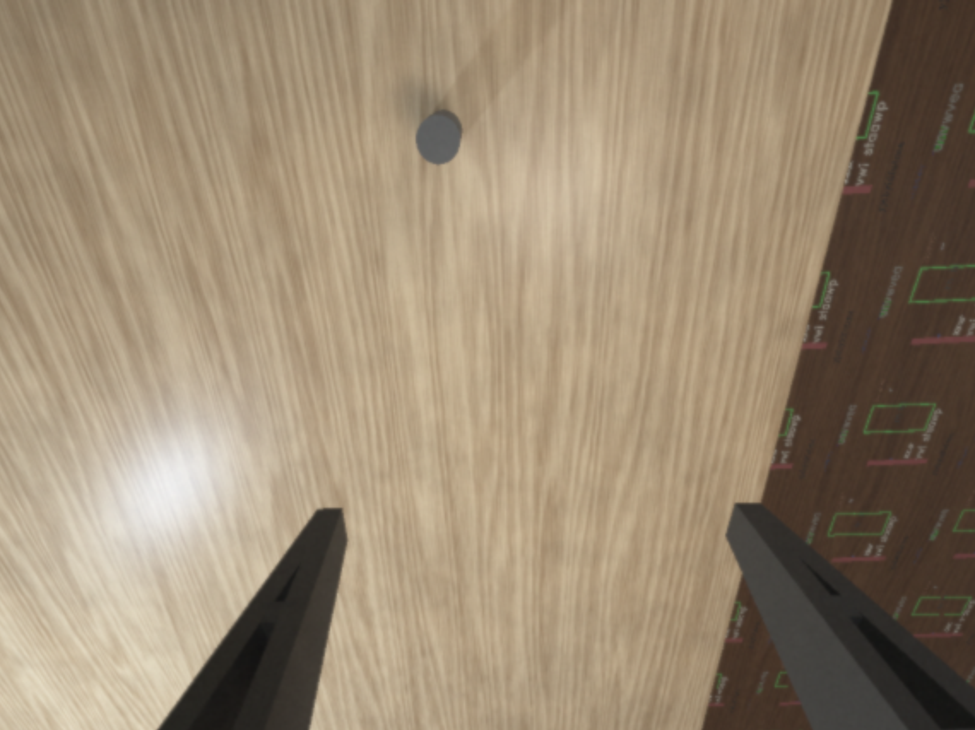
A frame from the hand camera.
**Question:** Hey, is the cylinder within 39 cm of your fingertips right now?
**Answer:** Yes.

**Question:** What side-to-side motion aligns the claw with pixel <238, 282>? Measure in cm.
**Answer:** left 17.5

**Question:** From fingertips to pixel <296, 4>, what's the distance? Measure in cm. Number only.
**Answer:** 36.2

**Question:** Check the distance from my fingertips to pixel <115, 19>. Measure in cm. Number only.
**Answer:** 40.6

